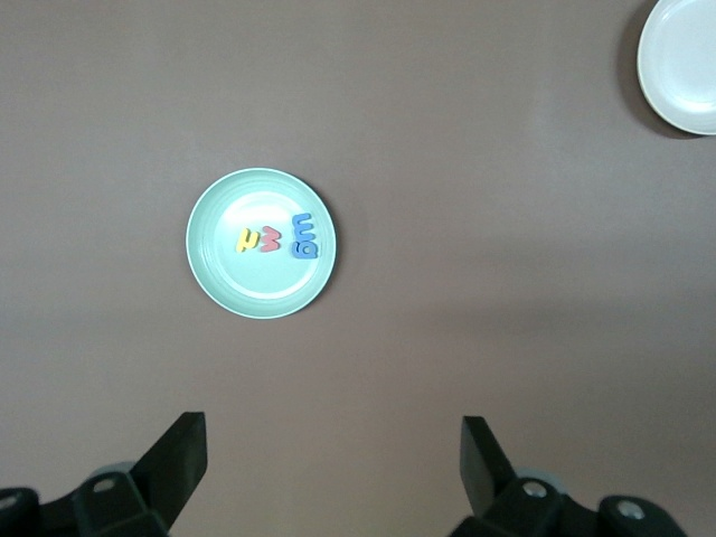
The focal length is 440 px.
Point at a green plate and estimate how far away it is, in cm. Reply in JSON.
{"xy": [228, 280], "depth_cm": 59.8}
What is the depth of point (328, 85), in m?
0.567
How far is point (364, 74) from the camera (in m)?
0.564
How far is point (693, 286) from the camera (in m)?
0.590
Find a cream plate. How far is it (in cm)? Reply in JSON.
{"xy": [671, 67], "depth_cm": 54.3}
